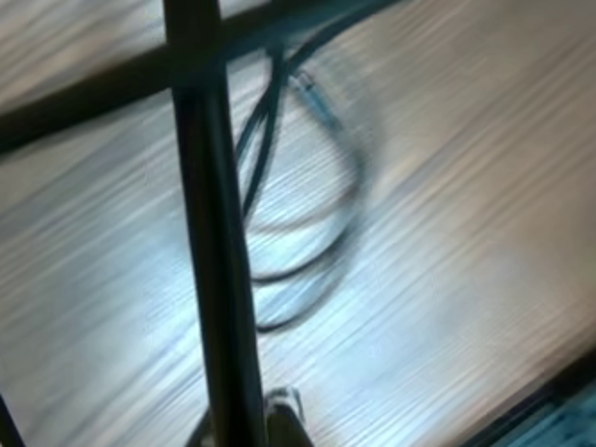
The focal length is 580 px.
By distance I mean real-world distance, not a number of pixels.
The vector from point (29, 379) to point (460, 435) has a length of 272 millimeters.
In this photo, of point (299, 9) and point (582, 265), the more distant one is point (582, 265).
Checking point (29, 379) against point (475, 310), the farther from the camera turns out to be point (475, 310).
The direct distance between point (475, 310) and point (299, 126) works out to 164 millimeters.
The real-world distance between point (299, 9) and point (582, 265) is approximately 242 millimeters.
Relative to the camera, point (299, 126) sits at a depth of 268 millimeters.
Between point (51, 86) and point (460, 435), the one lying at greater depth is point (460, 435).
